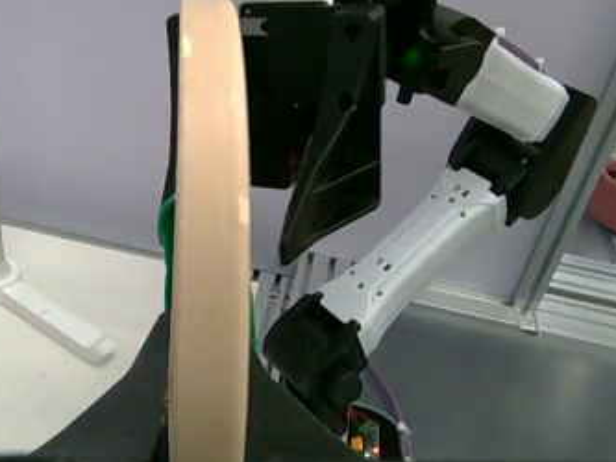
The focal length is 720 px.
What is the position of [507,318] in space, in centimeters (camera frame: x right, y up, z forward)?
(24.9, -11.1, 94.9)

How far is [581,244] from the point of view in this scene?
3.760 ft

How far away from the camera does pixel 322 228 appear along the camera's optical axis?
0.361 meters

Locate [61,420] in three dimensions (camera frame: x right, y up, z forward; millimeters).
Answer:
(-239, -185, 675)

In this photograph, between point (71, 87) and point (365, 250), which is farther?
point (365, 250)

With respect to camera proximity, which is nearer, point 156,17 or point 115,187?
point 156,17

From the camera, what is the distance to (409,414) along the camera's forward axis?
775 mm

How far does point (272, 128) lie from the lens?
0.391 metres

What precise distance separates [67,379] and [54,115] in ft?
1.244

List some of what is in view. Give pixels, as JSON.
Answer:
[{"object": "hanger", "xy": [209, 235]}]

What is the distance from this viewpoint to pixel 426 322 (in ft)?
3.002

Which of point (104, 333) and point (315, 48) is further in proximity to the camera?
point (104, 333)

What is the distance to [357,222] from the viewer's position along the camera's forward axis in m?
0.959

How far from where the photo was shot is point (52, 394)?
0.698 m

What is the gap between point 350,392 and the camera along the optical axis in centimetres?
64.1

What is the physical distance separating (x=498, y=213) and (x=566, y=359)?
1.012ft

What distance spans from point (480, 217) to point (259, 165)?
1.081 feet

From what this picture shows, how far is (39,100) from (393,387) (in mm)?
571
